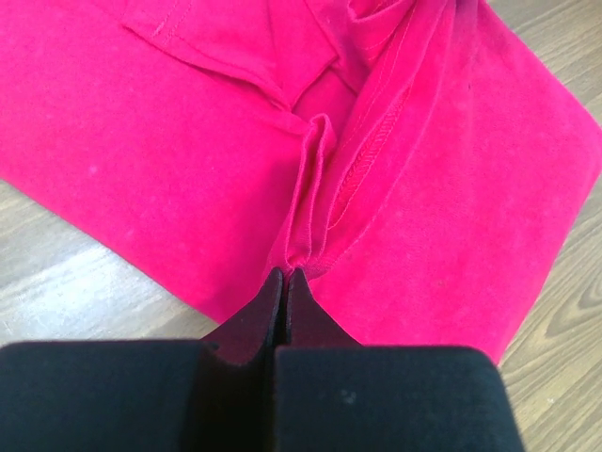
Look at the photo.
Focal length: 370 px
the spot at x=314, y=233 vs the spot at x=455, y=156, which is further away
the spot at x=455, y=156
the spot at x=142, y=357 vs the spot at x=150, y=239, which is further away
the spot at x=150, y=239
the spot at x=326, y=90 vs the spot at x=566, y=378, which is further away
the spot at x=566, y=378
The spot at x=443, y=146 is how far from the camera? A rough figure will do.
approx. 22 cm
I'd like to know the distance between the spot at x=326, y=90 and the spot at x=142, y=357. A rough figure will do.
approx. 20 cm
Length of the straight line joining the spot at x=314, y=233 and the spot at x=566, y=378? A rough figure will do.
approx. 23 cm
